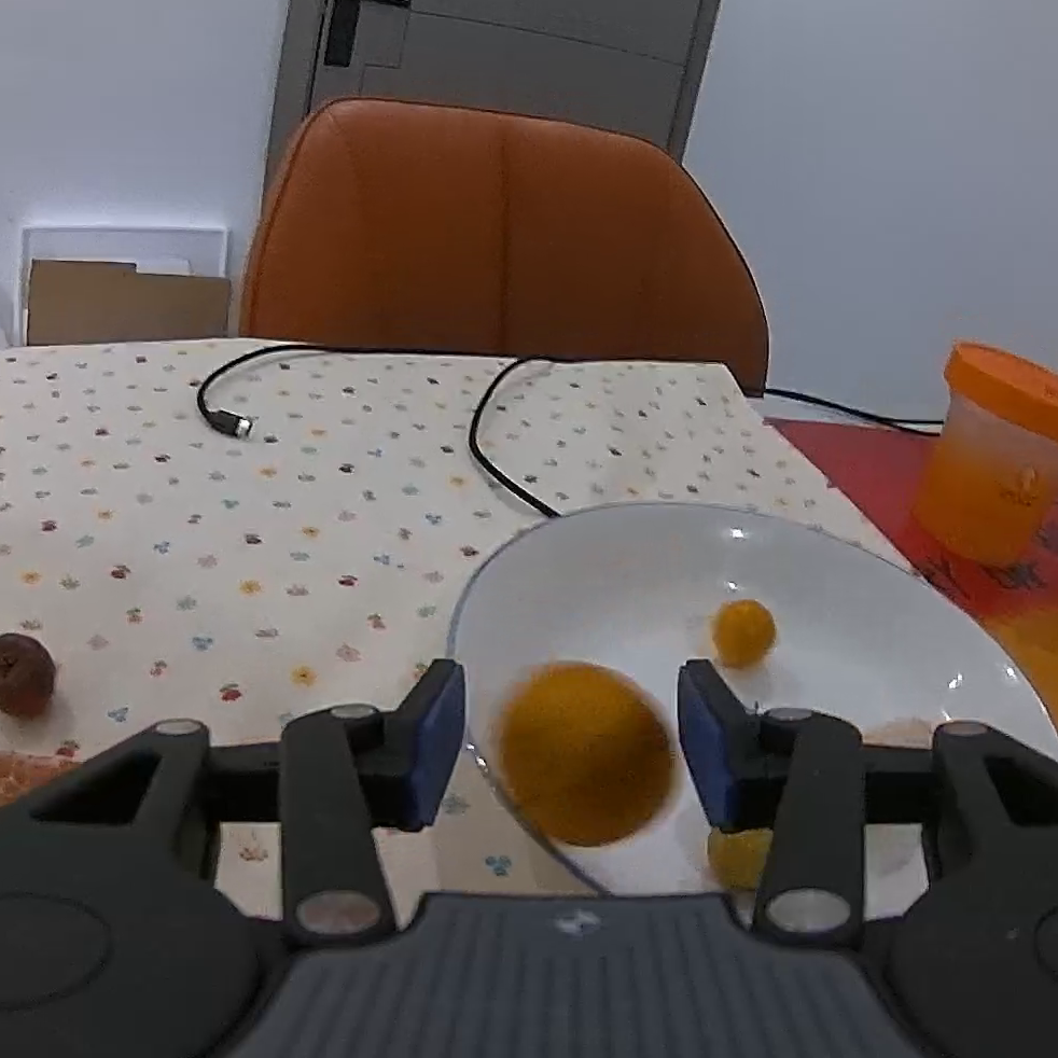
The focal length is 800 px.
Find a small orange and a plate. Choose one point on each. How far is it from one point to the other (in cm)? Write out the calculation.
Small orange: at (741, 626), depth ~ 28.1 cm
Plate: at (622, 587), depth ~ 29.2 cm
Offset across the image ~ 4.4 cm
Depth offset = 29.2 - 28.1 = 1.1 cm
Straight-line distance = sqrt(offset across the image**2 + depth offset**2) = sqrt(4.4**2 + 1.1**2) = 4.5 cm
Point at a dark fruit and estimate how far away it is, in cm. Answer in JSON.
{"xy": [17, 670], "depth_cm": 19.2}
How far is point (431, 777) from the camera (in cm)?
10.6
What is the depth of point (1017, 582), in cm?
41.5
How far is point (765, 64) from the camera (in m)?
1.380
